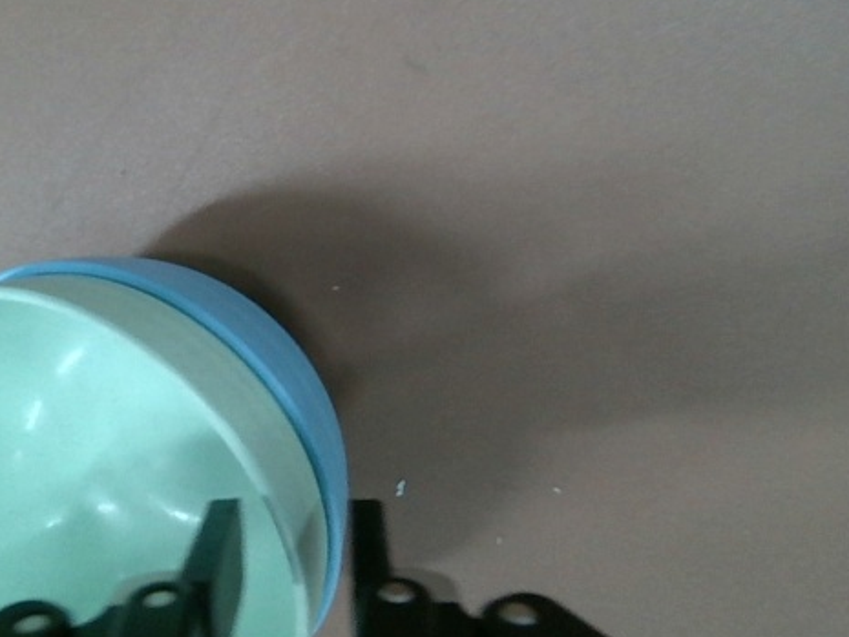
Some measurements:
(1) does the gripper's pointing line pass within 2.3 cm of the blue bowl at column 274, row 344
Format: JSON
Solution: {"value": false}
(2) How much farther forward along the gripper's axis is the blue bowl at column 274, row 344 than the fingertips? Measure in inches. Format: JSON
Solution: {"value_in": 0.6}
